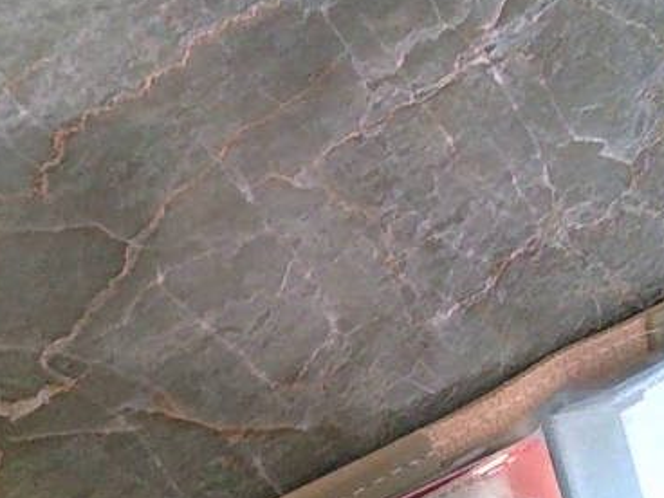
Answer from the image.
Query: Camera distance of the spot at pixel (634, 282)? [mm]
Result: Maybe 123 mm.
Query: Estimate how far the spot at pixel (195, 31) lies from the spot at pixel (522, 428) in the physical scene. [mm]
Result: approx 77 mm
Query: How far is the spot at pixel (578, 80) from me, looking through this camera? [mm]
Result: It's about 116 mm away.
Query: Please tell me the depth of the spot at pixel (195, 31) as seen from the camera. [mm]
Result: 93 mm, roughly.
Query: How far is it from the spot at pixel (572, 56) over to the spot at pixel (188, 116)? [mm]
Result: I get 61 mm.
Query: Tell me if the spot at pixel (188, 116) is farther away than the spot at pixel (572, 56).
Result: no
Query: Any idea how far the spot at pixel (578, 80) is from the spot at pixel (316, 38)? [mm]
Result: Roughly 44 mm in a straight line.
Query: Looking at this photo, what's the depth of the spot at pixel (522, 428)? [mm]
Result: It's 113 mm away.
